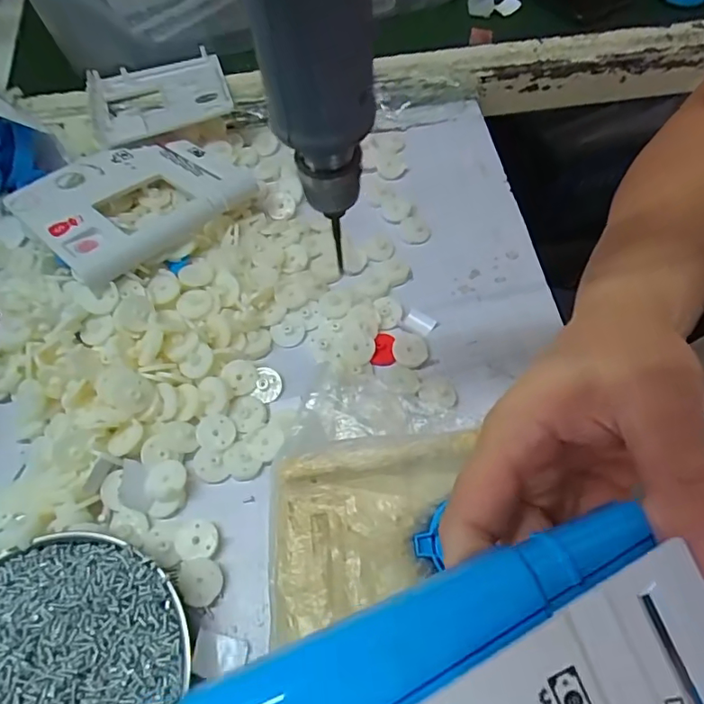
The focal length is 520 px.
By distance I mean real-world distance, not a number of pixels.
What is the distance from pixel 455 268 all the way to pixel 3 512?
327 mm

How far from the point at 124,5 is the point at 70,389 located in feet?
1.22

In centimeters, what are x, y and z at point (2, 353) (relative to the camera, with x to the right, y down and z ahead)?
(-22.2, 0.1, 33.1)

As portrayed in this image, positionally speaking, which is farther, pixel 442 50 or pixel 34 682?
pixel 442 50

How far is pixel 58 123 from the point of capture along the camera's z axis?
0.46 m

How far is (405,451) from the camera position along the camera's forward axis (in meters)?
0.27

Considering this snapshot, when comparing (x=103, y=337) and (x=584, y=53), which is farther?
(x=584, y=53)

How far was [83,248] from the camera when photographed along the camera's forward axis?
338mm

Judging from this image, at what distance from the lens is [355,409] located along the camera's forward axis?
30.5cm

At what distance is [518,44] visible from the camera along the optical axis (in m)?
0.50

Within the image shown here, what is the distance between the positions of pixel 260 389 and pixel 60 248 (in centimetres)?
15.8

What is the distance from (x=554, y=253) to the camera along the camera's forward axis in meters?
1.01

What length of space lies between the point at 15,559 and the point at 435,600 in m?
0.23

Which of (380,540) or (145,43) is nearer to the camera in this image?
(380,540)

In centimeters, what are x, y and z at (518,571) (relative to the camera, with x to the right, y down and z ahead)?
(4.9, 6.5, 15.5)

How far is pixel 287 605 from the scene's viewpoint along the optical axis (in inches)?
9.92

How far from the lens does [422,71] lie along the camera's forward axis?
48.3 cm

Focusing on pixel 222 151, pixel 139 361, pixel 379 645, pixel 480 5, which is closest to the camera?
pixel 379 645

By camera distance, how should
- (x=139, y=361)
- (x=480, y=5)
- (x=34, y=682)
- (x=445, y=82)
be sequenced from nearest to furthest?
(x=34, y=682)
(x=139, y=361)
(x=445, y=82)
(x=480, y=5)

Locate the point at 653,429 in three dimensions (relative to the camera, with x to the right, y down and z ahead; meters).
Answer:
(0.094, 0.024, 0.164)

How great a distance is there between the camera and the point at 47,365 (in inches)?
12.45

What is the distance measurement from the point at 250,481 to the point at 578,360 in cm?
19.9

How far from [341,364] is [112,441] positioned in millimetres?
146
